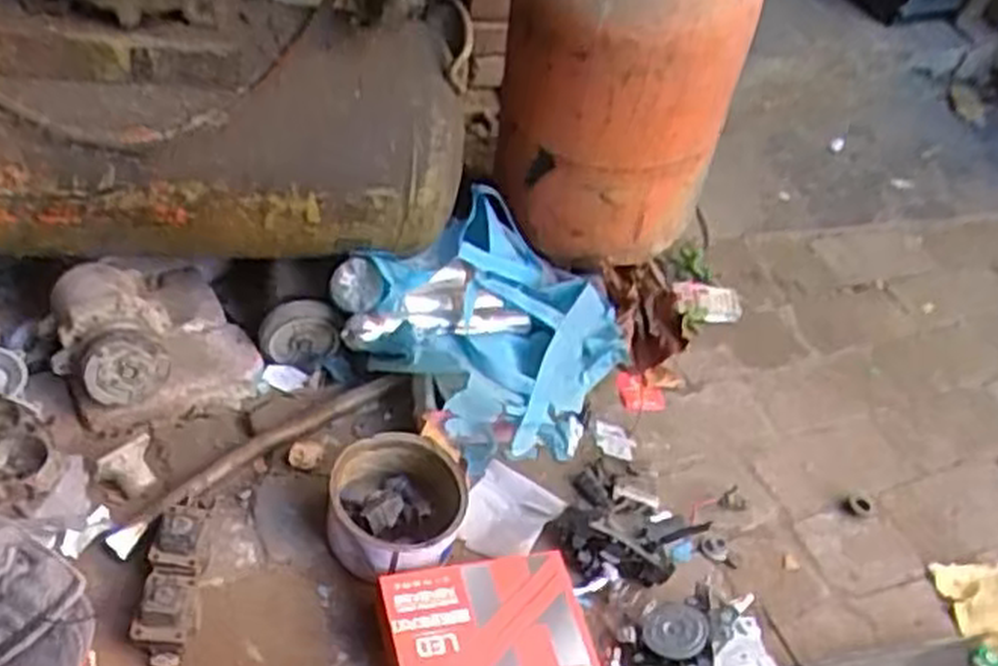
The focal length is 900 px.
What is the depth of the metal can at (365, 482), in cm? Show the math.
Endpoints: (396, 431), (396, 572)
Physical size ~ 16.2 cm
Apparent size = 572 - 431 = 141 px
Distance from the camera = focal length * physical size / apparent size = 900 * 16.2 / 141 = 103.4 cm
